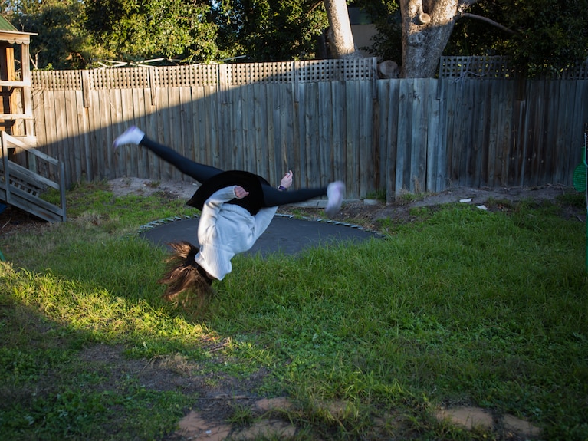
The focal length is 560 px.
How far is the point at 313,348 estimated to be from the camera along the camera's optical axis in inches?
161

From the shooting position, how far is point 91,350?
412 centimetres

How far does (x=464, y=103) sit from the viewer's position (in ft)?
27.8

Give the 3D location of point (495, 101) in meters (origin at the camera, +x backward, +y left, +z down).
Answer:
(-8.44, -3.02, -1.78)

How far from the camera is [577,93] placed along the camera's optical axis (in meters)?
8.30

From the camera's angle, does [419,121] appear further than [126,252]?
Yes

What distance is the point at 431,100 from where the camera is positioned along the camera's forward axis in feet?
27.2

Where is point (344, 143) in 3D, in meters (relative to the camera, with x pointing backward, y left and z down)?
(-8.93, -0.80, -1.22)

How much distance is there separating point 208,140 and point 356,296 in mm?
5443

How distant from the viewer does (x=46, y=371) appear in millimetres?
3732

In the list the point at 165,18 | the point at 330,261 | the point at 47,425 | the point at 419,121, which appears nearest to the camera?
the point at 47,425

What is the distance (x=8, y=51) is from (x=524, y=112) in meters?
8.99

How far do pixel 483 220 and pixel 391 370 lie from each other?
13.4 feet

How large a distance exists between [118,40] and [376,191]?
6.25 meters

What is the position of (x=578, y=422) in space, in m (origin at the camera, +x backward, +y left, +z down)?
(-3.10, -1.56, 1.11)

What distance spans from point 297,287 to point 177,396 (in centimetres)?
180

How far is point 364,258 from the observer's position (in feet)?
18.5

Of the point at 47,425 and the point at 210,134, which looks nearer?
the point at 47,425

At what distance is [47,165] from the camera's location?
10.7 m

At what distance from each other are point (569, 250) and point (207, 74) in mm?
6187

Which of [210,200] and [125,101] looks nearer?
[210,200]

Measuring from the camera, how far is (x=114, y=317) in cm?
464

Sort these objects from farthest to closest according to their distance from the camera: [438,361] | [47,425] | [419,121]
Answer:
1. [419,121]
2. [438,361]
3. [47,425]
